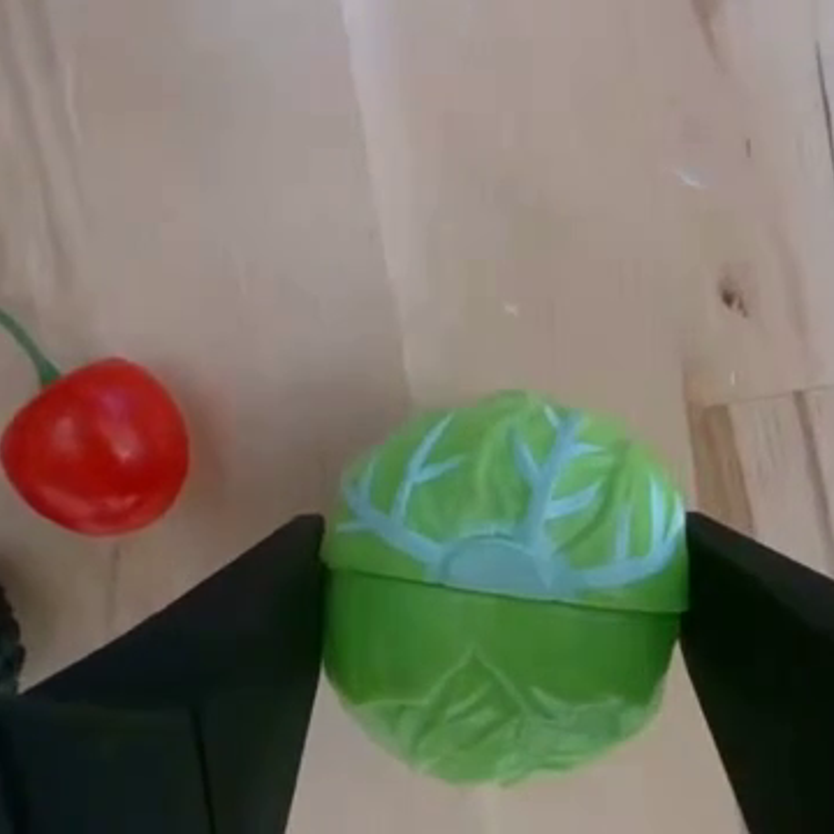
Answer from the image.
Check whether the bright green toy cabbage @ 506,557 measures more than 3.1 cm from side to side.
yes
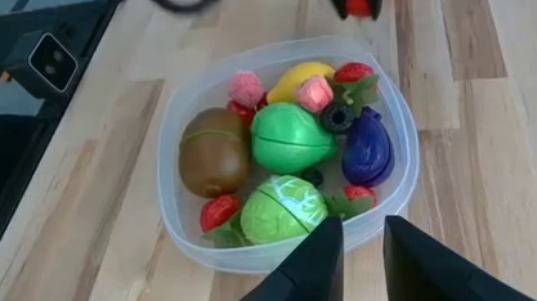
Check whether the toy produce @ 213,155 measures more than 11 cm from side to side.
no
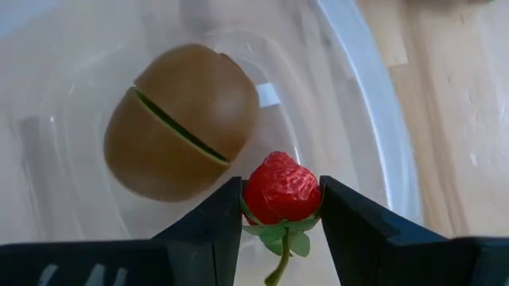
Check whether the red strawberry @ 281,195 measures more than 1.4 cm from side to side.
yes
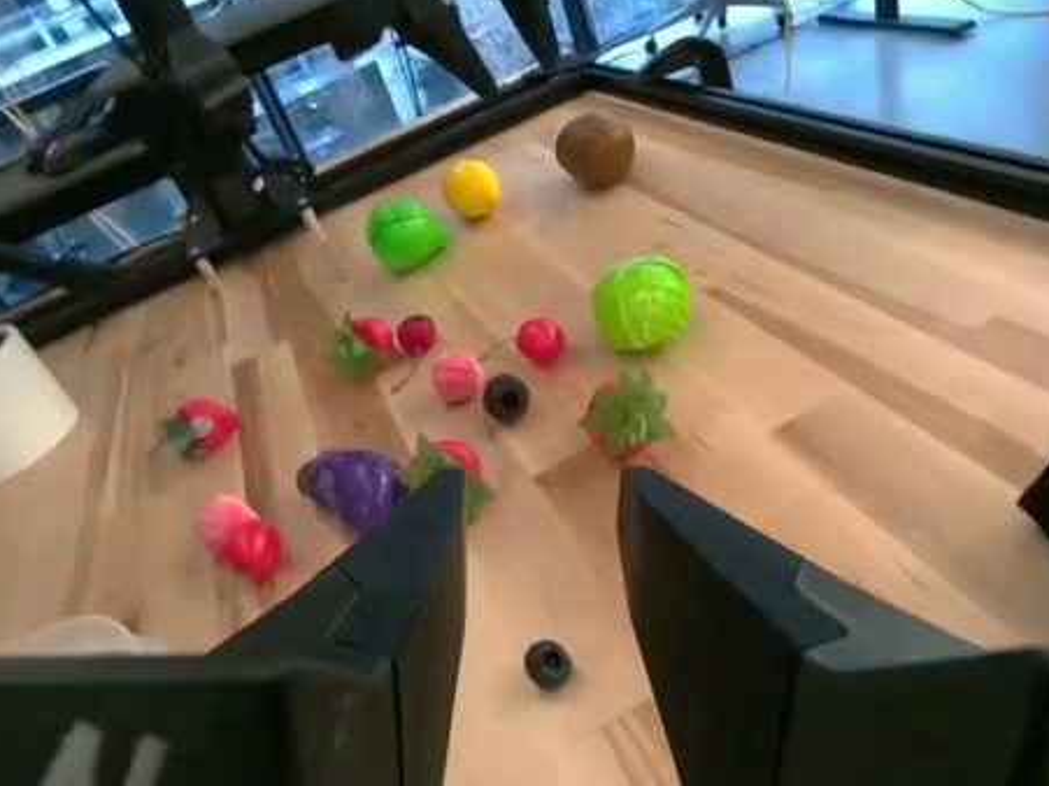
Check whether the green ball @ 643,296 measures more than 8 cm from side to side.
no
